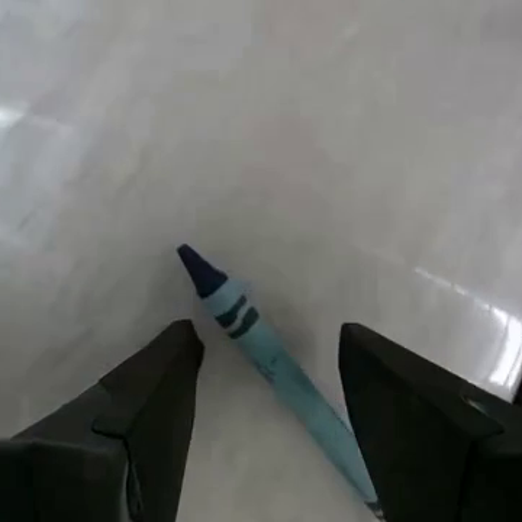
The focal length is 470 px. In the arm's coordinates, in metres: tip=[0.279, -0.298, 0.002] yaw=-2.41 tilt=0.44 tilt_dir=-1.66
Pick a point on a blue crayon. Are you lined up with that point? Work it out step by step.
Blue crayon: pixel (255, 328)
Where the gripper would land: (264, 345)
Gap right in the image ≈ -0.002 m
Gap up in the image ≈ 0.004 m
Image right, in the arm's axes = (cos(yaw), sin(yaw)) = (cos(-2.41), sin(-2.41)) = (-0.744, -0.668)
Image up, in the arm's axes = (-sin(yaw), cos(yaw)) = (0.668, -0.744)
Move = gap right × image right + gap up × image up = -0.002 × (-0.744, -0.668) + 0.004 × (0.668, -0.744) = (0.004, -0.002) m
Target = tip + move = (0.279, -0.298) + (0.004, -0.002) = (0.283, -0.300) m
Distance to move = √(0.004² + (-0.002)²) = 0.004 m
Lined up (within 0.02 m)? 0.004 < 0.02, so yes
